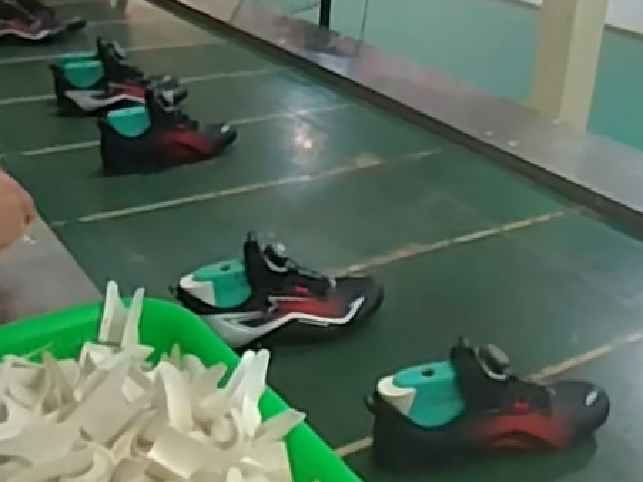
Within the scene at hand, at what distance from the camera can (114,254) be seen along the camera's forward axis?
1159 millimetres

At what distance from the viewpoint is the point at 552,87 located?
1.830 meters

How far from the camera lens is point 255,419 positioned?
25.26 inches

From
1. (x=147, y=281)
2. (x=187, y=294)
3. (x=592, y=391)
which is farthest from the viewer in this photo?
(x=147, y=281)

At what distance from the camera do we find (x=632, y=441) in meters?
0.860

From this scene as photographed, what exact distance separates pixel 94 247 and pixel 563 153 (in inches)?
39.39

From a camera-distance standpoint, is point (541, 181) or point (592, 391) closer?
point (592, 391)

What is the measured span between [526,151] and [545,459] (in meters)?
1.039

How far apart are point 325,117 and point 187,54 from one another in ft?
2.428

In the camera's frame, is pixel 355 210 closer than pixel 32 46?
Yes

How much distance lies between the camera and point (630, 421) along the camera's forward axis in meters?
0.885

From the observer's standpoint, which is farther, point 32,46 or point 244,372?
point 32,46

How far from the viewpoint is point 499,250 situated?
124.4cm

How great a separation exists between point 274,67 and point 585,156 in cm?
75.5

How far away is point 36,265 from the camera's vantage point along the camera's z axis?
3.552 ft

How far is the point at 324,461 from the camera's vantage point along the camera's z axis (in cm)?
62.1

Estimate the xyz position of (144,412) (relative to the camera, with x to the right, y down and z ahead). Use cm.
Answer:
(-11.9, 11.5, 58.8)

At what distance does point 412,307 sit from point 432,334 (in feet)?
0.176

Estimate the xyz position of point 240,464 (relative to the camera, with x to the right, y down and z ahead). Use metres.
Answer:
(-0.055, 0.151, 0.593)

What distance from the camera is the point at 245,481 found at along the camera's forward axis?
592 millimetres

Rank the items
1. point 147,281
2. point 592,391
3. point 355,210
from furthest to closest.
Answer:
1. point 355,210
2. point 147,281
3. point 592,391

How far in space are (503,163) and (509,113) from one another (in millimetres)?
222

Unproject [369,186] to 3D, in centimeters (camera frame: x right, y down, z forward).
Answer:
(8.1, -9.1, 145.4)
